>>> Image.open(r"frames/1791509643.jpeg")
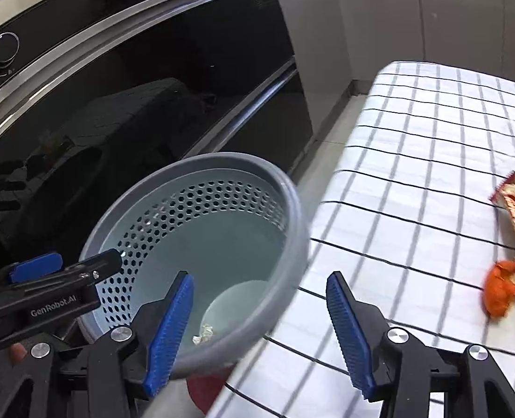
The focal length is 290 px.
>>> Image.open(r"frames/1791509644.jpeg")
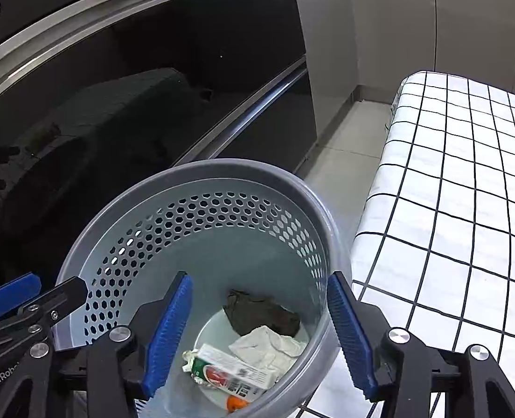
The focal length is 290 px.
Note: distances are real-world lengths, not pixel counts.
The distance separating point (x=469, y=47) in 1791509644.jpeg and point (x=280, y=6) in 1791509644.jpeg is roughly 79 centimetres.
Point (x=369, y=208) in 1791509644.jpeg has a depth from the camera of 24 centimetres.
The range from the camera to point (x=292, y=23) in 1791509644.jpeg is 61 centimetres.
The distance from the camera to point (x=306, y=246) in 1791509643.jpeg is 24 centimetres.
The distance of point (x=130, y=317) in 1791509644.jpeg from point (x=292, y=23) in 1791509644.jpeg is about 72 centimetres.
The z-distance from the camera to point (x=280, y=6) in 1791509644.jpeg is 55 centimetres.
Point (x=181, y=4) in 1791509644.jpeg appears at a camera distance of 35 centimetres.
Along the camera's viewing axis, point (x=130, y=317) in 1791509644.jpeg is 30 centimetres out.
